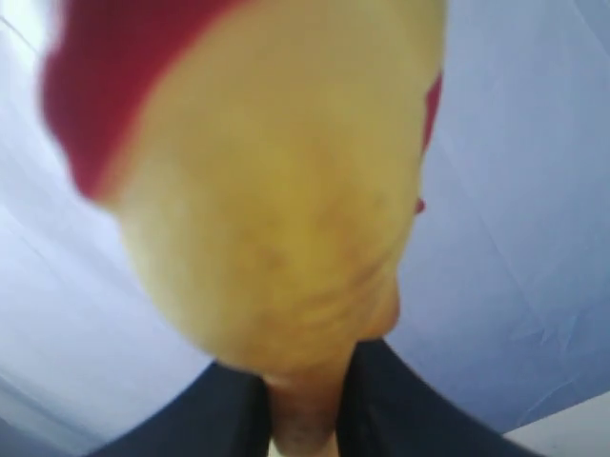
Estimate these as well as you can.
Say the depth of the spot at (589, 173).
In this image, the depth of the spot at (589, 173) is roughly 52.5 centimetres.
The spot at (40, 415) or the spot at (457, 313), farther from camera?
As for the spot at (40, 415) and the spot at (457, 313), the farther away is the spot at (40, 415).
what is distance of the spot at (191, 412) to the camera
Measured from the camera, the spot at (191, 412) is 7.1 centimetres away.
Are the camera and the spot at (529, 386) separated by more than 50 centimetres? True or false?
True.
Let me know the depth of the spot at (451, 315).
The distance between the lens and the spot at (451, 315) is 62.1 centimetres.
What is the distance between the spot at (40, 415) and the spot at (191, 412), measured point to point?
The segment joining the spot at (40, 415) and the spot at (191, 412) has a length of 98.4 centimetres.
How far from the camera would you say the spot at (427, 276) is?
Along the camera's viewing axis, the spot at (427, 276) is 60.5 centimetres out.
